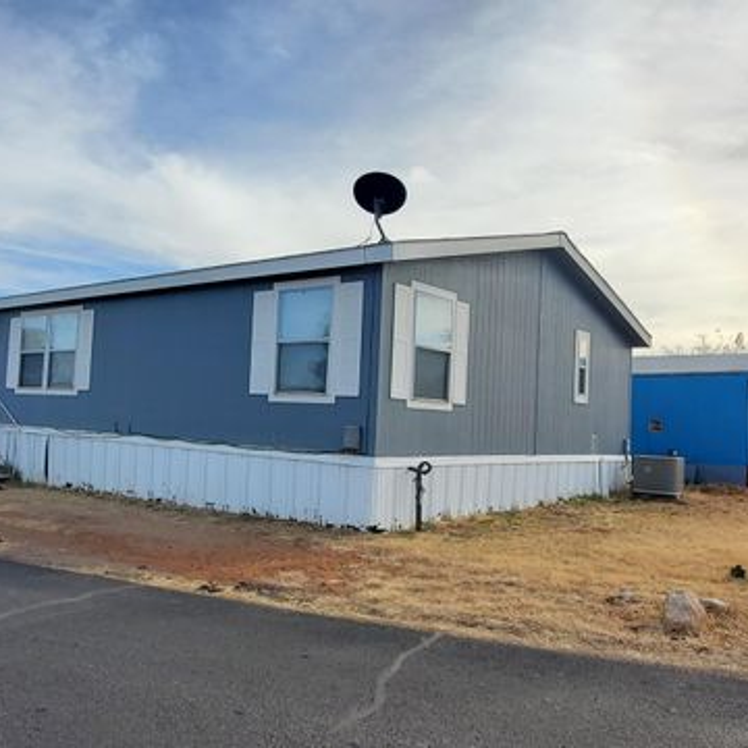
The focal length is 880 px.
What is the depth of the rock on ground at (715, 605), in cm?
651.4
